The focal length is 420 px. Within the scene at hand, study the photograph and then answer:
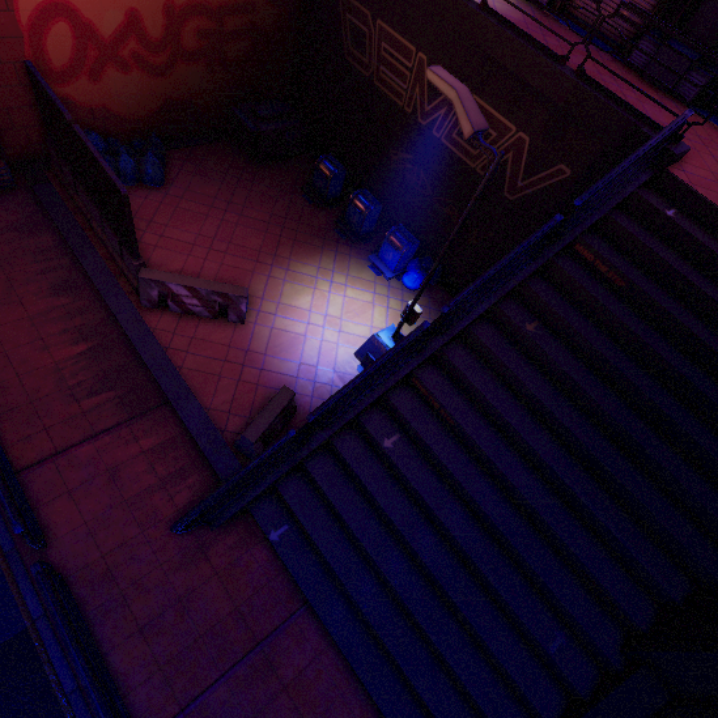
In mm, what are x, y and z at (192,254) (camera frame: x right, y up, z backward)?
(-4589, 2852, -11443)

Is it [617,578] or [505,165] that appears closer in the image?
[617,578]

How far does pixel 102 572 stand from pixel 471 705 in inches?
265

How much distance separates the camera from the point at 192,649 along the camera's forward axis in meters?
6.66

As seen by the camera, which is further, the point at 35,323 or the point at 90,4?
the point at 90,4

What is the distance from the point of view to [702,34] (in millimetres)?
11182

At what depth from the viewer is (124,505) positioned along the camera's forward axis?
755cm

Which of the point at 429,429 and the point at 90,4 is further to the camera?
the point at 90,4

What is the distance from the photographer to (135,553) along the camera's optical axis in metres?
7.17

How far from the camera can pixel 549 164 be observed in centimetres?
1027

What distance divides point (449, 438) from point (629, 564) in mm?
3557

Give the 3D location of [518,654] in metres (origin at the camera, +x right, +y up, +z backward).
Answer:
(2.68, -5.00, -6.97)

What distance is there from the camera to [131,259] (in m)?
9.50

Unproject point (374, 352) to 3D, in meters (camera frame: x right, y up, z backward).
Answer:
(0.37, 0.14, -10.56)

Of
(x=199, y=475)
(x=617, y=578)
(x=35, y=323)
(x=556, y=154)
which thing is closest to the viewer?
(x=617, y=578)

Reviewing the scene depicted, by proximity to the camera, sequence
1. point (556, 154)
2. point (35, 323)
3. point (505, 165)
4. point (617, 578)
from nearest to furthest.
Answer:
point (617, 578), point (35, 323), point (556, 154), point (505, 165)

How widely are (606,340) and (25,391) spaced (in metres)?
11.5

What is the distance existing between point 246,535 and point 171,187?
1045 centimetres

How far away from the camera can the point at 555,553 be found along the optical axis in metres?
7.41

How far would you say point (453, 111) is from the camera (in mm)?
11497

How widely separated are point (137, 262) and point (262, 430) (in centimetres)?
500

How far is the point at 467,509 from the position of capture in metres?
7.80

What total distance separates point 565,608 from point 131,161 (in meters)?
14.7
